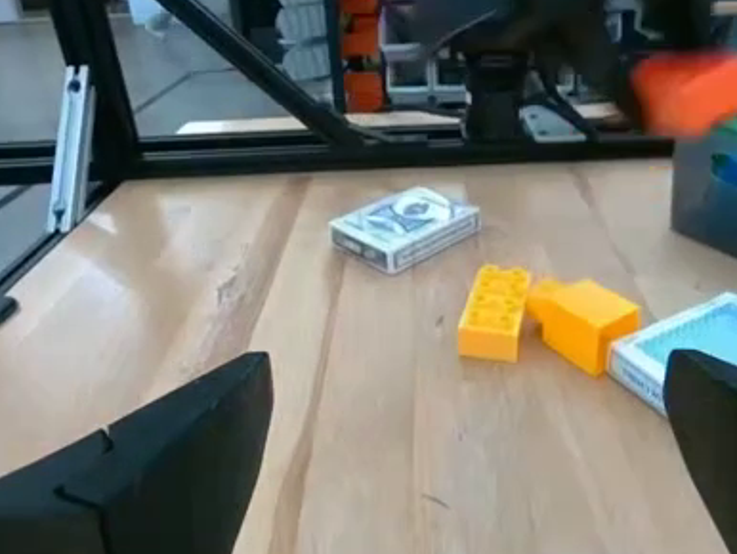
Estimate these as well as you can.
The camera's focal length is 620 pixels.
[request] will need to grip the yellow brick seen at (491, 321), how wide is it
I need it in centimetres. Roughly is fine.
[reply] Close to 3 cm.
